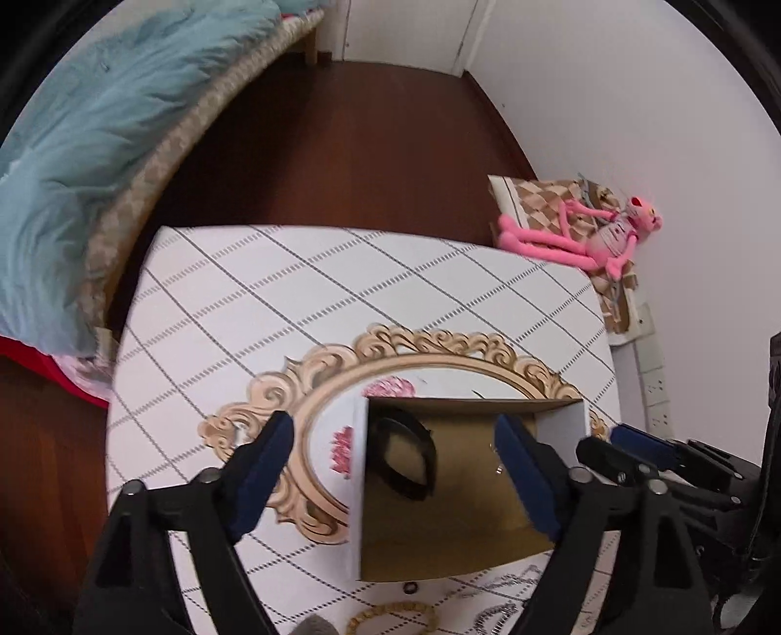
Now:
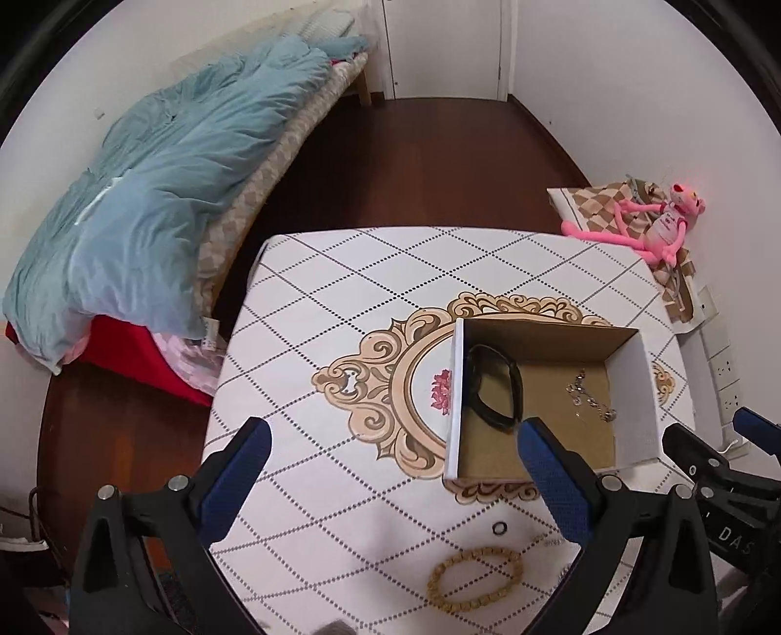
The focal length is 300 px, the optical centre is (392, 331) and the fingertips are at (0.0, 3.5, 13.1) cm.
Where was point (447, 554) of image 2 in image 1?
[359, 609]
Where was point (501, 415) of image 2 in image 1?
[411, 482]
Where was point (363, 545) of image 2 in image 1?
[274, 602]
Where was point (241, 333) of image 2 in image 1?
[125, 363]
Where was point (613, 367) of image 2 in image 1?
[544, 424]
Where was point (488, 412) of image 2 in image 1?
[397, 478]
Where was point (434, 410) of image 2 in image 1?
[334, 473]
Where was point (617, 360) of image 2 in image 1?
[549, 420]
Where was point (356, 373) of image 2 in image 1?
[246, 426]
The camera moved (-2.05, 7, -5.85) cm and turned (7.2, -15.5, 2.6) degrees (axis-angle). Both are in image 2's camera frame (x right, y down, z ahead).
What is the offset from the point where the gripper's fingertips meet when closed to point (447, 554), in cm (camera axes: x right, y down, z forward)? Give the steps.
Match in image 1: (359, 609)
Lens distortion: too large to triangulate
Depth ≈ 19.9 cm
Right of the camera ≈ 4.6 cm
Down from the camera ≈ 18.8 cm
From the fingertips = (right, down, depth) - fingertips = (4.6, 18.8, 19.9) - (0.0, 3.5, 13.1) = (4.6, 15.3, 6.8) cm
Is that point where the fingertips would close? no
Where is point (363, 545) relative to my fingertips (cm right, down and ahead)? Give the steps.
Match in image 1: (274, 602)
Lens distortion: too large to triangulate
Depth ≈ 20.9 cm
Right of the camera ≈ -2.5 cm
Down from the camera ≈ 18.4 cm
From the fingertips = (right, down, depth) - fingertips = (-2.5, 18.4, 20.9) - (0.0, 3.5, 13.1) = (-2.5, 14.9, 7.8) cm
Is that point where the fingertips would close? no
